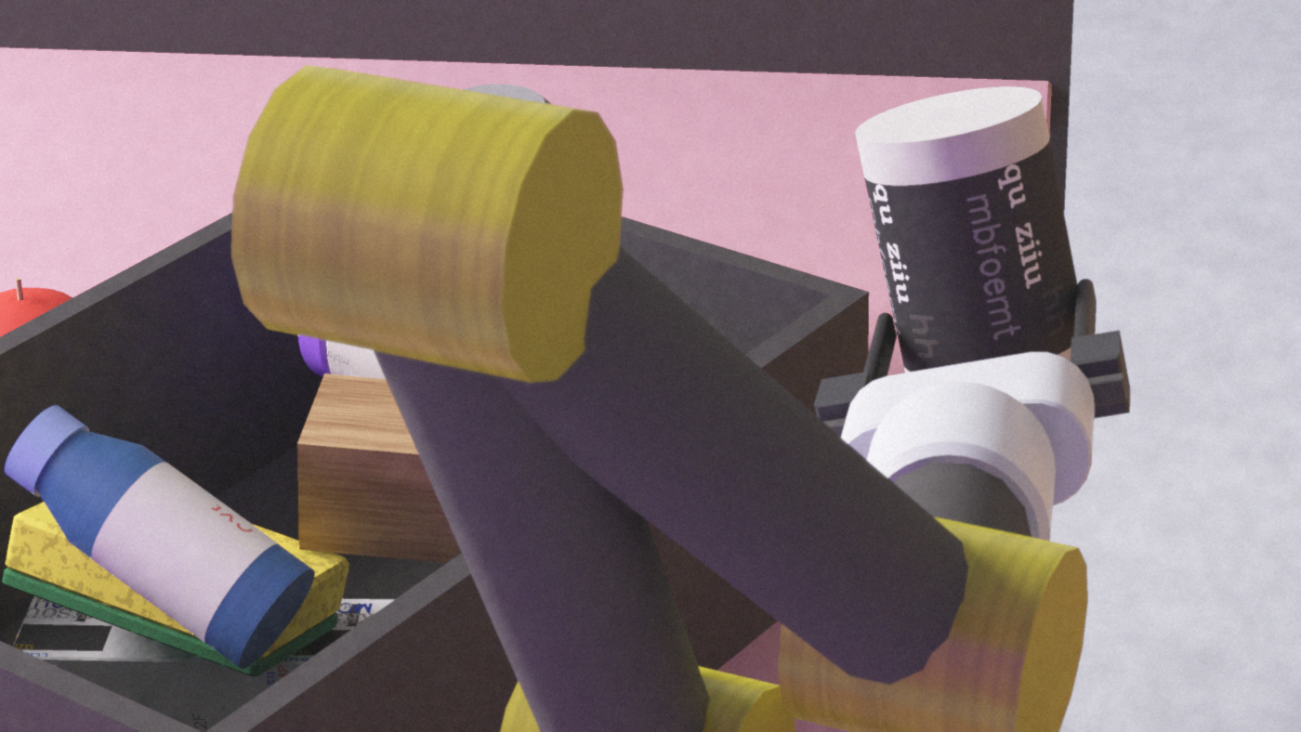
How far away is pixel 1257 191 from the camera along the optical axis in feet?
10.445

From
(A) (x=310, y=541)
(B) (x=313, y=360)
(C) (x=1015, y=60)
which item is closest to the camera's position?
(A) (x=310, y=541)

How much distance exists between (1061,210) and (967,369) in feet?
0.402

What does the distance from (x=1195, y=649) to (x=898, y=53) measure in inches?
35.03

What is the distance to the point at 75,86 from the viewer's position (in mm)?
1749

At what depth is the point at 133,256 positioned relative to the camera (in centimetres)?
156.5

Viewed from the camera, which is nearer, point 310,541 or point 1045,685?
point 1045,685

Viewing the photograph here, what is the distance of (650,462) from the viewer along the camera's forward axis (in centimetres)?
73.9

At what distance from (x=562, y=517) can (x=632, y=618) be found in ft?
0.172

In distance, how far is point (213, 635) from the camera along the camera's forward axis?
109.1cm

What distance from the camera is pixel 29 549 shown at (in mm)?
1152

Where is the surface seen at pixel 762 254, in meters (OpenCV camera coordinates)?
(0.055, -0.055, 1.552)

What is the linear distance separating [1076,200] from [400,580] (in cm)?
196.9

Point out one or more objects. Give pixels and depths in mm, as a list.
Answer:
- bottle [970,227]: 1079 mm

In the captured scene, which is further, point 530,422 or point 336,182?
point 530,422

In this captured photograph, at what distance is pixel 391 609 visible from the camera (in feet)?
3.487

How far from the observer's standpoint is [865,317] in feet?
4.132

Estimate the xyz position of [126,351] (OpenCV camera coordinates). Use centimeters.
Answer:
(-21.1, -0.6, 128.5)
